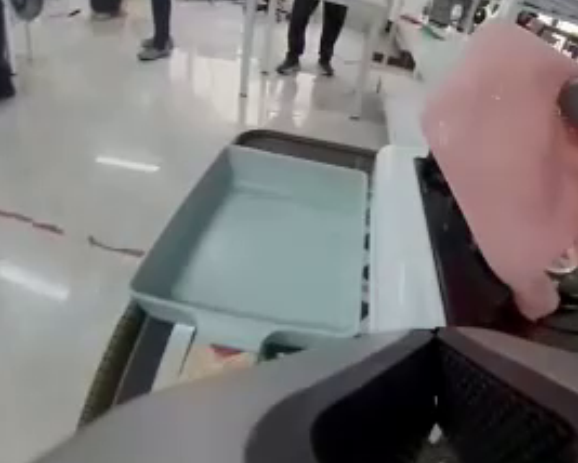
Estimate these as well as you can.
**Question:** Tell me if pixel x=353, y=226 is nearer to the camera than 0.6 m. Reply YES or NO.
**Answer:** YES.

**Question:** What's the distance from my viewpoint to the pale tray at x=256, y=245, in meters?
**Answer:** 0.320

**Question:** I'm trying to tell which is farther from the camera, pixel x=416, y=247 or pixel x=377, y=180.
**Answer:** pixel x=377, y=180

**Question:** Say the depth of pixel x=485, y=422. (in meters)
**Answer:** 0.074

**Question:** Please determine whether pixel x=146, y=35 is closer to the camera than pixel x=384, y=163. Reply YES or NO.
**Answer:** NO.

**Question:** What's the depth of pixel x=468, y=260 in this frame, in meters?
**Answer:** 0.205

